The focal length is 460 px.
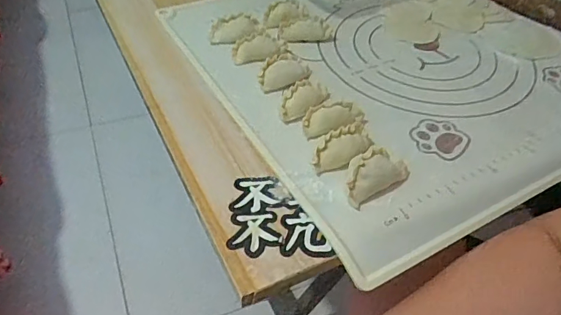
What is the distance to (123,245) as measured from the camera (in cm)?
90.5

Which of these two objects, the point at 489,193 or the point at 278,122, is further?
the point at 278,122

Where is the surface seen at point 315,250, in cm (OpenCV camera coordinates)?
(2.4, 6.5, 31.8)

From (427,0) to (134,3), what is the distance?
0.365m

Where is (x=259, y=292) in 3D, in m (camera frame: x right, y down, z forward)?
(-0.013, 0.087, 0.295)

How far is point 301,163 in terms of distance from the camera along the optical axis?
36.8 centimetres

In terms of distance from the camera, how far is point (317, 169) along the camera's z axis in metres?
0.363

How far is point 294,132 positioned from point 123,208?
0.658 meters

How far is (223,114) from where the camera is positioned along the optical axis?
1.352ft

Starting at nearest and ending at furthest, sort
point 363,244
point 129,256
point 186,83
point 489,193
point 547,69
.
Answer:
point 363,244, point 489,193, point 186,83, point 547,69, point 129,256

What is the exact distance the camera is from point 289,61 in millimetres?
448

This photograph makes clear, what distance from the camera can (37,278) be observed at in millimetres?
888

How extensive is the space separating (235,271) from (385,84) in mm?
252

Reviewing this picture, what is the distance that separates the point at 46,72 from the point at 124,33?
1.061 metres

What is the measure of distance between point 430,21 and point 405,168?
10.19 inches

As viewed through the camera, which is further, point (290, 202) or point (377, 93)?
point (377, 93)

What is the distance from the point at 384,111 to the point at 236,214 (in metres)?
0.180

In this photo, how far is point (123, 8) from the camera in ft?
1.798

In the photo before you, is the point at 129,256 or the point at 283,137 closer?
the point at 283,137

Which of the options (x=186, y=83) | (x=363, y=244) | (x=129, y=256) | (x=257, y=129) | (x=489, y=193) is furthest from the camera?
(x=129, y=256)

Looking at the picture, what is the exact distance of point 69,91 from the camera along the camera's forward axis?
1351 mm

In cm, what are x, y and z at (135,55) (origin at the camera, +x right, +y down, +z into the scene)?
(-14.8, -10.4, 46.7)

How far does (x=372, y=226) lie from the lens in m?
0.330
